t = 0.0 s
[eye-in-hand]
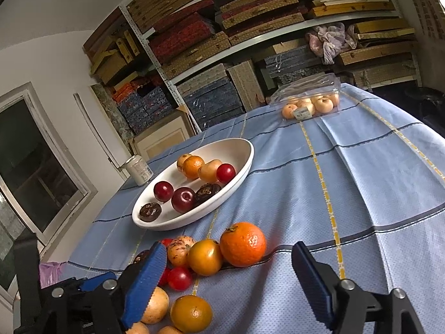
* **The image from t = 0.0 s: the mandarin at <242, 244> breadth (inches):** 1.8
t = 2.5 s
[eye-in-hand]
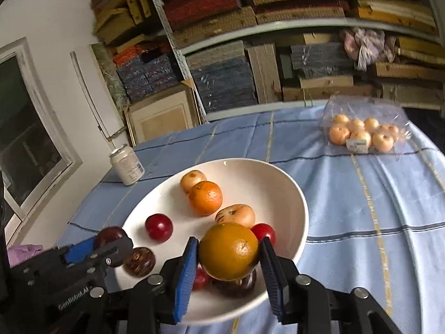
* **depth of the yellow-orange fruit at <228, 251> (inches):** 4.2
